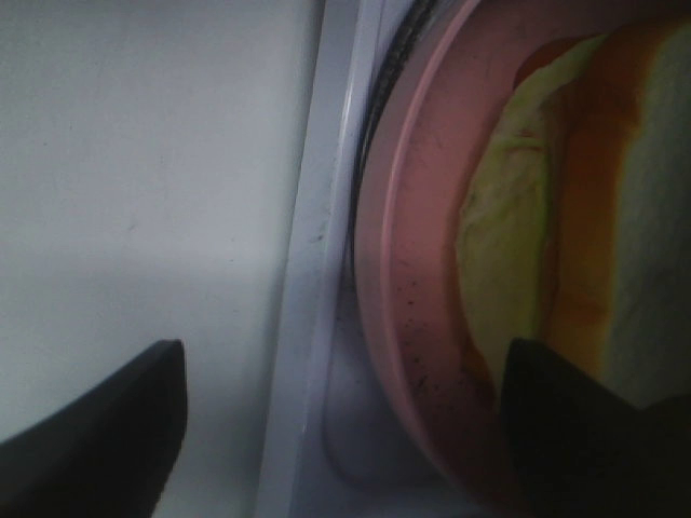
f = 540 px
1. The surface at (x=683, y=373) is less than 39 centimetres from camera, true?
Yes
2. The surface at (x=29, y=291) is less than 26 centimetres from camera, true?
Yes
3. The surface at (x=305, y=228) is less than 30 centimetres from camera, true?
Yes
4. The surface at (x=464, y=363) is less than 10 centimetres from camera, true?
No
